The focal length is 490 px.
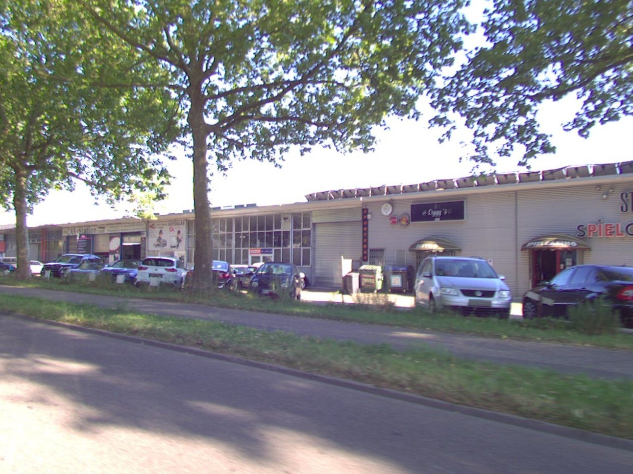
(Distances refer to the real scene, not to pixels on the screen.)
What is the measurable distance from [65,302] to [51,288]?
6.74 metres

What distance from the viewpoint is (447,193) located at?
81.9ft

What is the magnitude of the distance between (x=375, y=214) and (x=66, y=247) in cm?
3957

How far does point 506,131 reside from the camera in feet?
39.4

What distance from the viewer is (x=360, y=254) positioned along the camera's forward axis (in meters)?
29.0

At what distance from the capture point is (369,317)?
1105 centimetres

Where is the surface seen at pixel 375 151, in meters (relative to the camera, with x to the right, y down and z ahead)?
(2.32, -3.28, 19.48)

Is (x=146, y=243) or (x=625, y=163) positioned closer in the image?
(x=625, y=163)

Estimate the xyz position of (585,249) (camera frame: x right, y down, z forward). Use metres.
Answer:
(11.30, 0.52, 21.18)

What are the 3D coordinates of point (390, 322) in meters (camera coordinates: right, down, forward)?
(1.53, 1.73, 10.24)

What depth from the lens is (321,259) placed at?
101 feet

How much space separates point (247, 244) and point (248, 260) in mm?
6778

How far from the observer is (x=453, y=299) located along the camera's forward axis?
11.1m

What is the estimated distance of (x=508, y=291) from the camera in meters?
11.1

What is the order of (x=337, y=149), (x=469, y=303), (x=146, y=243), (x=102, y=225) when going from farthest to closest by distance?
(x=102, y=225) → (x=146, y=243) → (x=337, y=149) → (x=469, y=303)

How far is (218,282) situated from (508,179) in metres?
15.6

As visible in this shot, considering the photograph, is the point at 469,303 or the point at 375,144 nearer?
the point at 469,303

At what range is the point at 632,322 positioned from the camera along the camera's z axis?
9.09m

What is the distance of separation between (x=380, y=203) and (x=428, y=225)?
3123 millimetres

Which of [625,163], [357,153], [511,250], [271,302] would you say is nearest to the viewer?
[271,302]

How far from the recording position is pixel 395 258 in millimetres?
27162

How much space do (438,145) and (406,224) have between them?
14.4 meters

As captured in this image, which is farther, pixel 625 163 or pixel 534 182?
pixel 534 182
